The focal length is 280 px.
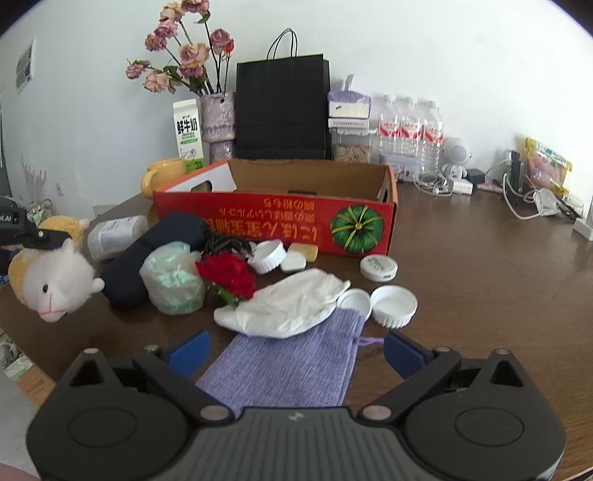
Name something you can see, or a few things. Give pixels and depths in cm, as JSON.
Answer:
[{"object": "wooden table", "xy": [481, 266], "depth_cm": 29.8}, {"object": "open red cardboard box", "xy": [274, 225], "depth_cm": 32.5}, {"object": "crumpled white cloth", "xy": [285, 307], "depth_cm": 22.2}, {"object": "purple knit pouch", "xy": [292, 366], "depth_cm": 18.9}, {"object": "red fabric rose", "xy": [230, 273], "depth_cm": 21.4}]

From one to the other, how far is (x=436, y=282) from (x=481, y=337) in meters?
0.09

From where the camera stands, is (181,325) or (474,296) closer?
(181,325)

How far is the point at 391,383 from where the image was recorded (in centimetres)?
17.5

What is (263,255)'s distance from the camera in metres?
0.29

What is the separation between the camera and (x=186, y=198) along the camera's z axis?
33.8 centimetres

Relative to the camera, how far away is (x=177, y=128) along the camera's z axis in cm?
66.1

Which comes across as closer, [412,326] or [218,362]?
[218,362]

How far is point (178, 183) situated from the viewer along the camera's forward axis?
0.40 metres

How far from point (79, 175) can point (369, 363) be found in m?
1.61

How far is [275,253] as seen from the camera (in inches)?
11.21

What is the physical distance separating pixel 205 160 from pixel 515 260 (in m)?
0.85

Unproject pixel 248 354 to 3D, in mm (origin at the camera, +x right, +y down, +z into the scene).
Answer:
(-36, 66, 197)

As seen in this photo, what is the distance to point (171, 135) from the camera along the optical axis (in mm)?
866

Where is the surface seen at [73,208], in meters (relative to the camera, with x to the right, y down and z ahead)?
(-1.333, -0.345, 1.217)

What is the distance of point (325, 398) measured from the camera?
6.43 inches

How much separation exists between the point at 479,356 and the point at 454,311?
0.06m
